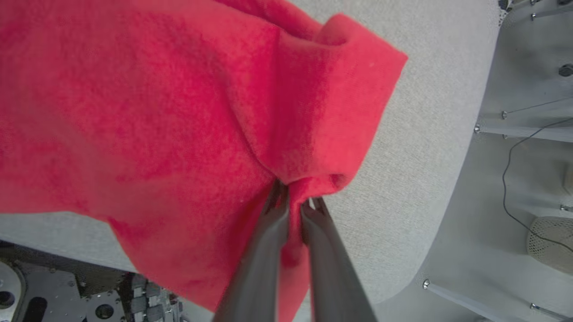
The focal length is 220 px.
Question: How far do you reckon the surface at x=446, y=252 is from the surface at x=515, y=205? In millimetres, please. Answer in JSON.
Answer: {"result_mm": 486}

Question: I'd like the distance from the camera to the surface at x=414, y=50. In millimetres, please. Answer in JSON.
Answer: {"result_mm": 209}

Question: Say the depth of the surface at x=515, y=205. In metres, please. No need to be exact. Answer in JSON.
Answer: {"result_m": 0.98}

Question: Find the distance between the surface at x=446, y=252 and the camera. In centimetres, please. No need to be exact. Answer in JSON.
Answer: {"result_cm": 84}

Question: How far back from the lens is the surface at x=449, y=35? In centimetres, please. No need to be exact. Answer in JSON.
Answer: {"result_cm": 23}

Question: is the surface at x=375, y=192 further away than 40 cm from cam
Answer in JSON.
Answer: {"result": false}

